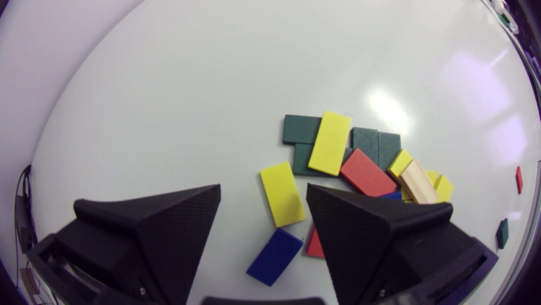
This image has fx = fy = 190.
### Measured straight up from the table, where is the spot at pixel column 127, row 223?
approximately 0.096 metres

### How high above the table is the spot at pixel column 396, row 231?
approximately 0.081 metres

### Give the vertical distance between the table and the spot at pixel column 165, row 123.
approximately 0.000 metres

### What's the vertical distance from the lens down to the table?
approximately 0.136 metres

